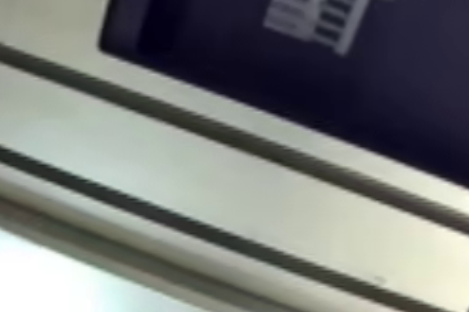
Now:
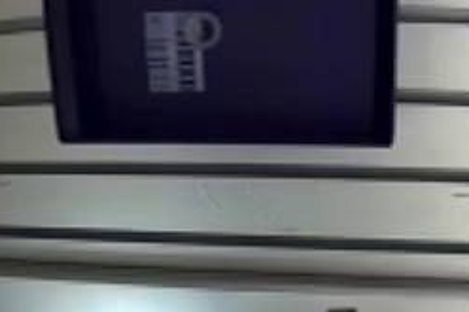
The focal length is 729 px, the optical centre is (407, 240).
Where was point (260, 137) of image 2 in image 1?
[408, 153]
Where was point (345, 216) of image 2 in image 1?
[454, 284]
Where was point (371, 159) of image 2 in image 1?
out of view
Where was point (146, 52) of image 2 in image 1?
out of view
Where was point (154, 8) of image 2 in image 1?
out of view
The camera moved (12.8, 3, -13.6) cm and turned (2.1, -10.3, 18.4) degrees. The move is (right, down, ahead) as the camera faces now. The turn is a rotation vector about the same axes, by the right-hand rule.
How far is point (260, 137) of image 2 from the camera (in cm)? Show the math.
In image 1: (408, 153)
Lens distortion: small
Corrected for the turn = (408, 153) rotated by (-2.1, 10.3, -18.4) degrees = (514, 162)
Parallax in x = 514 − 260 = 254 px
Pixels from centre = 514 − 407 = 107 px
Depth = (focal length × move right − pixels from centre × move ahead) / parallax = (729 × 12.8 − 107 × (-13.6)) / 254 = (9331.2 − (-1455.2)) / 254 = 10786.4 / 254 = 42.5 cm
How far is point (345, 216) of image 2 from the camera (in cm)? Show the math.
In image 1: (454, 284)
Lens distortion: small
Corrected for the turn = (454, 284) rotated by (-2.1, 10.3, -18.4) degrees = (603, 273)
Parallax in x = 603 − 345 = 258 px
Pixels from centre = 603 − 407 = 196 px
Depth = (focal length × move right − pixels from centre × move ahead) / parallax = (729 × 12.8 − 196 × (-13.6)) / 258 = (9331.2 − (-2665.6)) / 258 = 11996.8 / 258 = 46.5 cm
